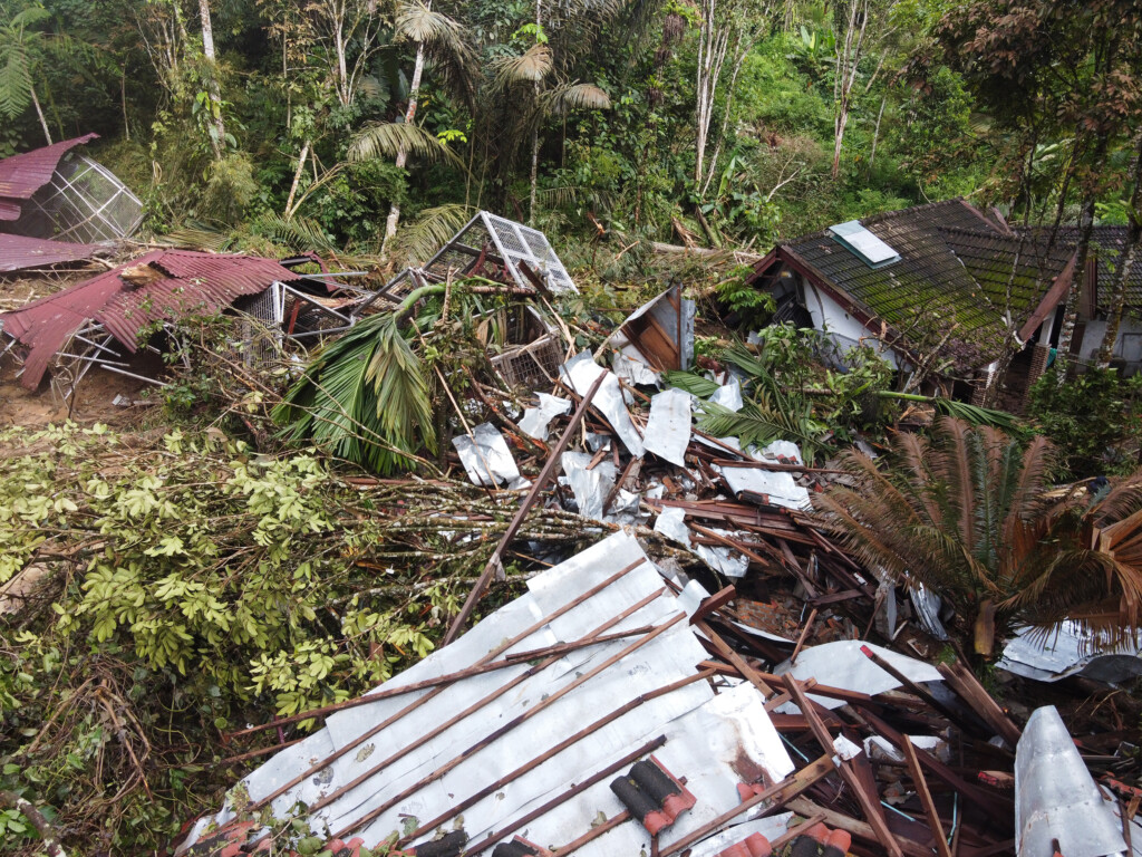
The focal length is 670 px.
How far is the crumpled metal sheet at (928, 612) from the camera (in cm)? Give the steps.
Edge pixels: (921, 585), (942, 640)
Actual size ≈ 40.4 cm
Size in pixels = sqrt((942 - 921)^2 + (640 - 585)^2) = 59 px
Depth = focal length * actual size / size in pixels = 670 * 40.4 / 59 = 458.8 cm
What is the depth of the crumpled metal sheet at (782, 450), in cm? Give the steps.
Edge pixels: (761, 450), (800, 452)
Actual size ≈ 34.0 cm
Size in pixels = sqrt((800 - 761)^2 + (452 - 450)^2) = 39 px
Depth = focal length * actual size / size in pixels = 670 * 34.0 / 39 = 584.1 cm
